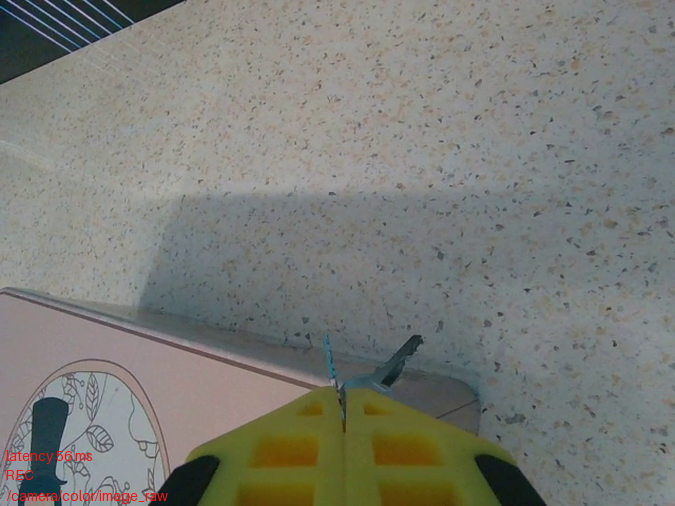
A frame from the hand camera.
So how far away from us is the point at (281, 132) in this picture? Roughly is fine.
26 cm.
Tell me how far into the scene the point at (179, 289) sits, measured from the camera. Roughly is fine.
27 cm.
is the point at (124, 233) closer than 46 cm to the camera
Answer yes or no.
Yes.
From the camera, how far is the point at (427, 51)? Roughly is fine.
22 cm.
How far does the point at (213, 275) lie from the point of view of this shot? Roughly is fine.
26 cm.
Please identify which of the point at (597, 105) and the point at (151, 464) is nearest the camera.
The point at (151, 464).
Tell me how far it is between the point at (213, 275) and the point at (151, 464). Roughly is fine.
14 cm.
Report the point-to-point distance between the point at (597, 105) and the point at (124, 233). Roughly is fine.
31 cm.
